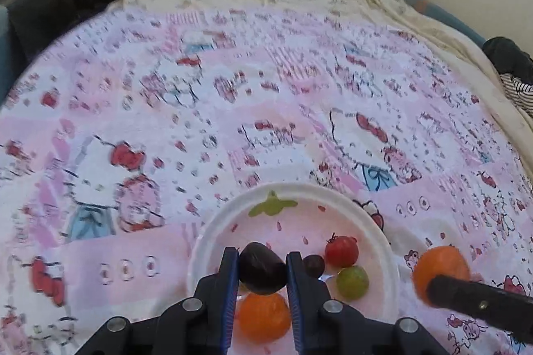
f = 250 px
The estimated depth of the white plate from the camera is 0.24 m.
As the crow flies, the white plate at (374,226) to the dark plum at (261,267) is 0.18 m.
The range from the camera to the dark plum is 0.11 m.
